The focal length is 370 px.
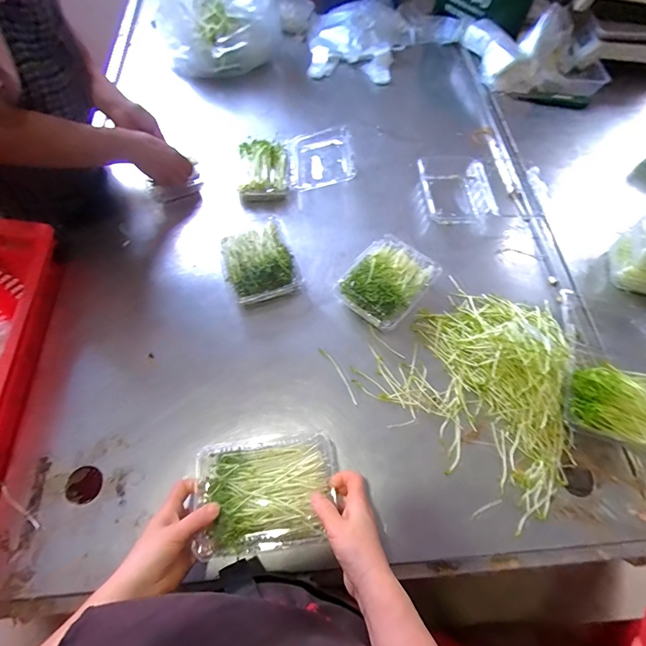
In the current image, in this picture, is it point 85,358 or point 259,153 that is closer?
point 85,358

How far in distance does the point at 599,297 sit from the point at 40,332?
1.013m

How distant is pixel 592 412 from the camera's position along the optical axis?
54.2 centimetres

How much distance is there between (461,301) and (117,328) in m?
0.634

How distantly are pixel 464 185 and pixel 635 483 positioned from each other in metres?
0.626

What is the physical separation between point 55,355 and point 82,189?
339mm

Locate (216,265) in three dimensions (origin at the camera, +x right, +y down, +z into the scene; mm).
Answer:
(-231, -124, 797)

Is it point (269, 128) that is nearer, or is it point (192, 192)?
point (192, 192)

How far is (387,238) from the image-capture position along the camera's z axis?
0.689m

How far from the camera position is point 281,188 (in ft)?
2.535

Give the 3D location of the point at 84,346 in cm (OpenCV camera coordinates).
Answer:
(-42.4, 4.2, 65.2)

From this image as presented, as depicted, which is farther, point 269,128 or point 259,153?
point 269,128

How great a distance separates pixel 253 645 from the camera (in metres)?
0.246

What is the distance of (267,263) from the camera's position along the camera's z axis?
0.656 m

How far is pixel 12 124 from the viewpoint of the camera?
0.539 m

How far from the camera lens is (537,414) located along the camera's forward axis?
551mm

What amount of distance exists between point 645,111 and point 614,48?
0.190m

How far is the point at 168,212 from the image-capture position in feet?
2.620

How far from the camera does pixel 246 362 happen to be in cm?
62.6

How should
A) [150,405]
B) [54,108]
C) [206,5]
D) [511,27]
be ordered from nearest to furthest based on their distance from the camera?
[150,405], [54,108], [206,5], [511,27]

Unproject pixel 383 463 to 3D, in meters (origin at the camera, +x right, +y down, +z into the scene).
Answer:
(0.091, 0.212, 0.553)

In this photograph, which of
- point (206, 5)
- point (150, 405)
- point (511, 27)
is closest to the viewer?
point (150, 405)

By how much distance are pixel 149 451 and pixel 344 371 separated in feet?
1.075
